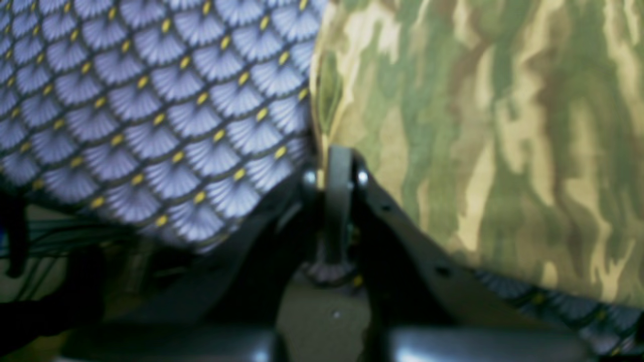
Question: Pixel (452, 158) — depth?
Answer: roughly 5.9 inches

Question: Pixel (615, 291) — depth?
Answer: roughly 5.3 inches

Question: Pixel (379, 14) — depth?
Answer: roughly 6.4 inches

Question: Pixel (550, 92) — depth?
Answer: roughly 6.0 inches

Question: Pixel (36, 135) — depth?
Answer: roughly 6.7 inches

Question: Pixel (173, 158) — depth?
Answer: roughly 6.6 inches

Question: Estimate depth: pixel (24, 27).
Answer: roughly 7.1 inches

